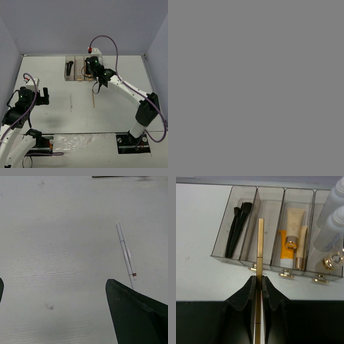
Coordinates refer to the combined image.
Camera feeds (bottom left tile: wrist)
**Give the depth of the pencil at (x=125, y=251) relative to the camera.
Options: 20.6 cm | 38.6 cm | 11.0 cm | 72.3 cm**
38.6 cm

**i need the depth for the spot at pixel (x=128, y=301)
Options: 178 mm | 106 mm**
106 mm

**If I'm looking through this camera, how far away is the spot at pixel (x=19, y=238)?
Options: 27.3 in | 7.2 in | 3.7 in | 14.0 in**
14.0 in

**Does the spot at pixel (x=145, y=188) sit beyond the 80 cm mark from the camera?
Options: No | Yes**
No

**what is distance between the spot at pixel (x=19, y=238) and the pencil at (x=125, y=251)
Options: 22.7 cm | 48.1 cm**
22.7 cm

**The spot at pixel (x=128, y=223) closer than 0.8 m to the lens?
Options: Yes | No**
Yes

